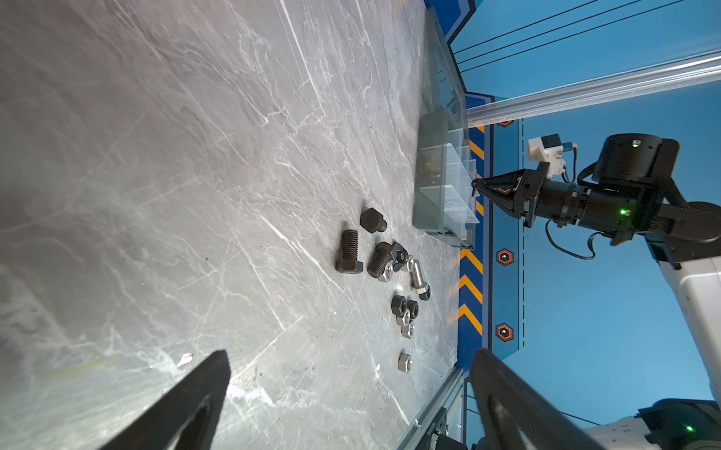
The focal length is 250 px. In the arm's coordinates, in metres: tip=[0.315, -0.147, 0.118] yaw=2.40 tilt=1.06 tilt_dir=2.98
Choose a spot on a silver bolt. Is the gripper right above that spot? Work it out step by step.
Silver bolt: at (418, 276)
Spot straight below the gripper: (211, 313)
Gap right in the picture ≈ 0.317 m
Gap up in the picture ≈ -0.023 m, ignoring height (the point only appears above the landing spot because of the viewpoint)
Picture right, in the arm's axes = (cos(yaw), sin(yaw)) = (cos(2.40), sin(2.40)) = (-0.737, 0.675)
Picture up, in the arm's axes = (-sin(yaw), cos(yaw)) = (-0.675, -0.737)
Move = gap right × picture right + gap up × picture up = 0.317 × (-0.737, 0.675) + (-0.023) × (-0.675, -0.737) = (-0.218, 0.231) m
Goal = tip + move = (0.315, -0.147) + (-0.218, 0.231) = (0.097, 0.084) m
Distance to move = √((-0.218)² + 0.231²) = 0.318 m
Lined up (within 0.02 m)? 0.318 ≥ 0.02, so no
